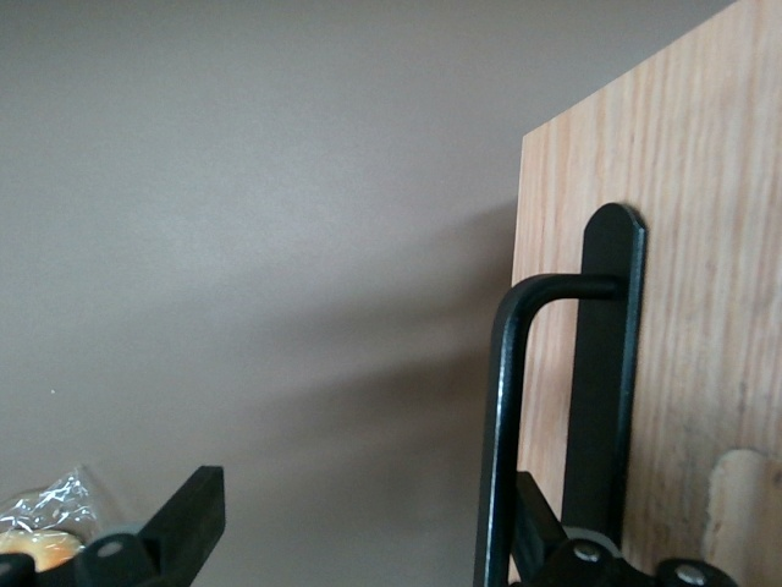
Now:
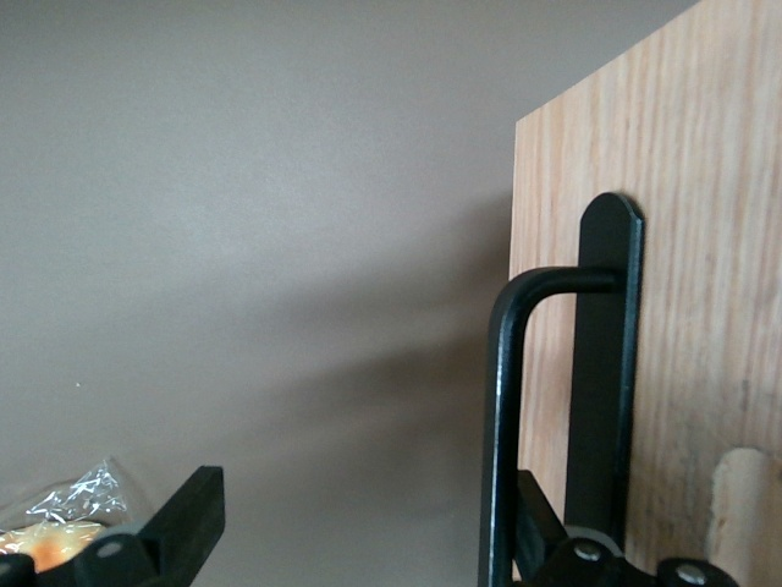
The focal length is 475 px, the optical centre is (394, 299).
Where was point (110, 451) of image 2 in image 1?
[82, 460]
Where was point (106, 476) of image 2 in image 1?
[77, 484]
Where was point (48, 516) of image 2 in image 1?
[14, 524]
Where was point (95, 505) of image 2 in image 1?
[65, 514]
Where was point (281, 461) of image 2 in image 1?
[255, 473]
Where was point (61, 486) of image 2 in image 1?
[30, 493]
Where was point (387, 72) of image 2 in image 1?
[369, 90]
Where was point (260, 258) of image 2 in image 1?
[239, 270]
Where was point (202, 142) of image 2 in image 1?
[184, 154]
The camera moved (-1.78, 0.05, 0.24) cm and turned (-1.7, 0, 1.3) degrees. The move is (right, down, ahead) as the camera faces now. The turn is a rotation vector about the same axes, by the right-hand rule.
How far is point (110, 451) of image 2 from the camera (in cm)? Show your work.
In image 1: (82, 460)
Lens distortion: small
Corrected for the turn = (82, 460) rotated by (1.7, 0, -1.3) degrees = (89, 451)
Disparity in x = 89 - 110 = -21 px
Pixels from centre = 89 - 394 = -305 px
Depth = (focal length · move right - pixels from centre · move ahead) / disparity = (475 · (-1.78) - (-305) · 0.24) / (-21) = (-845.5 - (-73.2)) / (-21) = -772.3 / (-21) = 36.8 cm
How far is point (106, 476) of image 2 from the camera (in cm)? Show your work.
In image 1: (77, 484)
Lens distortion: small
Corrected for the turn = (77, 484) rotated by (1.7, 0, -1.3) degrees = (85, 475)
Disparity in x = 85 - 106 = -21 px
Pixels from centre = 85 - 394 = -309 px
Depth = (focal length · move right - pixels from centre · move ahead) / disparity = (475 · (-1.78) - (-309) · 0.24) / (-21) = (-845.5 - (-74.16)) / (-21) = -771.34 / (-21) = 36.7 cm
